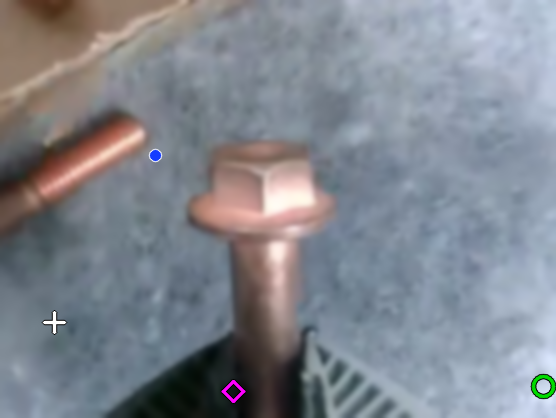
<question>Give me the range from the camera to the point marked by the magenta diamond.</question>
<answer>Roughly 0.123 m.</answer>
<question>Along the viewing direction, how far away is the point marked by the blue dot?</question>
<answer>Depth: 0.191 m.</answer>
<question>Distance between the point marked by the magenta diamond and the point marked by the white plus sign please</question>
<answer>It's about 0.081 m.</answer>
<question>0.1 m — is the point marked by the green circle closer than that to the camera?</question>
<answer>No.</answer>
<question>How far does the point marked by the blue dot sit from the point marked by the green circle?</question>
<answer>It's about 0.124 m.</answer>
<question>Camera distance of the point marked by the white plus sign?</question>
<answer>Roughly 0.188 m from the viewpoint.</answer>
